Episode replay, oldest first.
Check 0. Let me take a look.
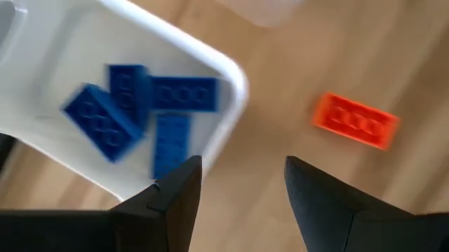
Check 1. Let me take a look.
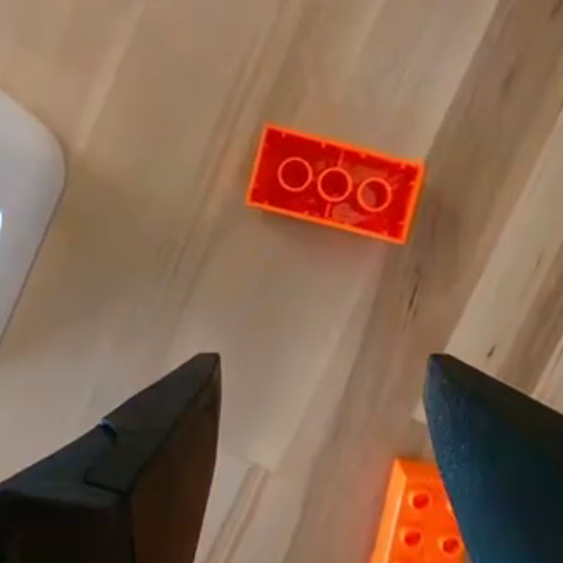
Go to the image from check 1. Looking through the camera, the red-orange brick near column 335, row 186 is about 22.3 cm away.
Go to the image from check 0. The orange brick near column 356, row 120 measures 3.3 cm across.
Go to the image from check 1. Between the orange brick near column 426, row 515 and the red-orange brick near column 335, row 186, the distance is 13.8 cm.
